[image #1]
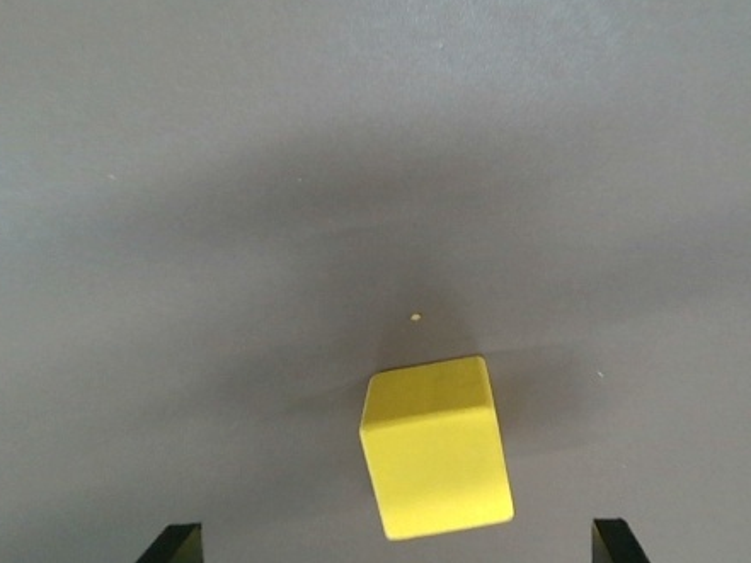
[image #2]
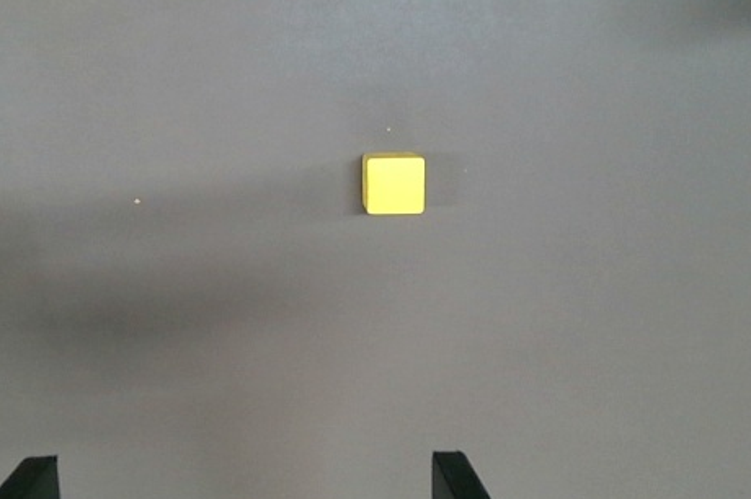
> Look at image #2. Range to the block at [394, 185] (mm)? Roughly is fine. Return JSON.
{"result_mm": 543}
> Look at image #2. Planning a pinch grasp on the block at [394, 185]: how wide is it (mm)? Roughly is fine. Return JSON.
{"result_mm": 54}
